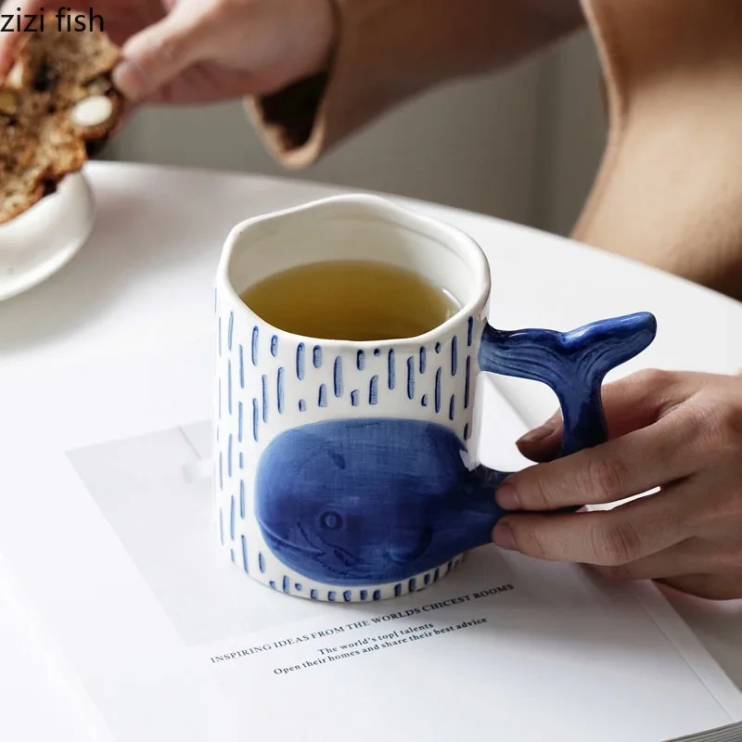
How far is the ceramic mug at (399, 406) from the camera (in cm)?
97.4
